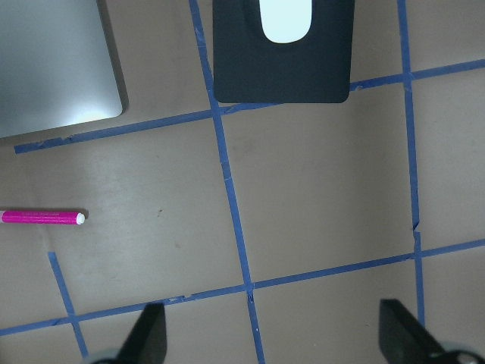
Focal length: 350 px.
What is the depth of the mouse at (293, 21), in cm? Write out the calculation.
Actual size ≈ 5.5 cm
Endpoints: (261, 21), (311, 21)
Size in pixels = 311 - 261 = 50 px
Distance = focal length × actual size / size in pixels = 350 × 5.5 / 50 = 38.5 cm
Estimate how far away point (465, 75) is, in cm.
43.3
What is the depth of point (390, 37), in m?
0.42
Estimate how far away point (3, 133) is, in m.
0.42
